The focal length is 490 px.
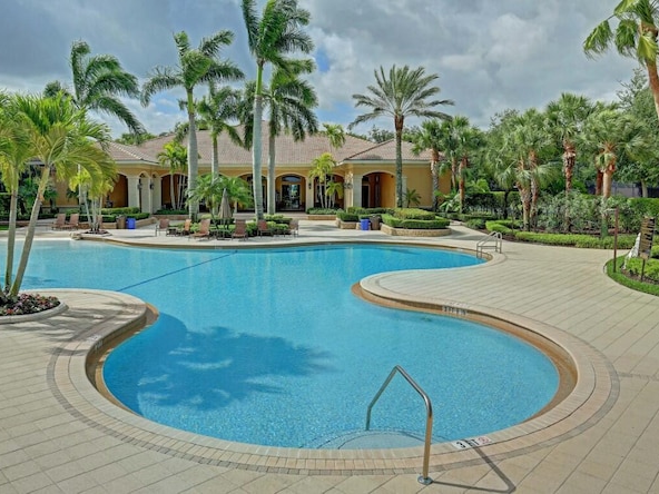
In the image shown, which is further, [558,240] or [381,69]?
[381,69]

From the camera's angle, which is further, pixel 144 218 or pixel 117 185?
pixel 117 185

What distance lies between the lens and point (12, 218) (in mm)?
9176

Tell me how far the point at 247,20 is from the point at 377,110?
31.6 ft

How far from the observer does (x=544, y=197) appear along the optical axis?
24.4m

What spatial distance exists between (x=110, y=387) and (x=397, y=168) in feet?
82.9

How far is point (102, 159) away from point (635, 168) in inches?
1231

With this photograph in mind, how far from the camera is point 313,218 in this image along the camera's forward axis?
113 ft

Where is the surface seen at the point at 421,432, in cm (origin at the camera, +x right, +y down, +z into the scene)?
(109, 219, 581)

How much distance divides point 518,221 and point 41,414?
24.5 m

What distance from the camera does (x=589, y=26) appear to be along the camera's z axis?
47.8ft

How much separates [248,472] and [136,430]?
1408 mm

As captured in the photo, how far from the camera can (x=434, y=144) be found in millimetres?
31030

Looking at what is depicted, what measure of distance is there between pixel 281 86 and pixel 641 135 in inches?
695

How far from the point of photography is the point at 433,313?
1049 cm

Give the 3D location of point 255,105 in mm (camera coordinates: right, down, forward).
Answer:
(-3745, -7181, 24826)

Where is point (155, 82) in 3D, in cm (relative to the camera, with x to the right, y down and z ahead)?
(-879, -829, 2474)

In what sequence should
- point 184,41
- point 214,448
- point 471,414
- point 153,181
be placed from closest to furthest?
point 214,448 < point 471,414 < point 184,41 < point 153,181

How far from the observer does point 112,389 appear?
6776 millimetres

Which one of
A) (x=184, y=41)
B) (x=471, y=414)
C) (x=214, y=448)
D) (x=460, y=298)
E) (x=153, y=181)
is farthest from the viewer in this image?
(x=153, y=181)

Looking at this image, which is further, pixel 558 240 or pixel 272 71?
pixel 272 71

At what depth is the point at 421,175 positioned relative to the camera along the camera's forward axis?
3497 centimetres

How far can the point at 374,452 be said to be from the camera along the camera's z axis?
14.9 ft
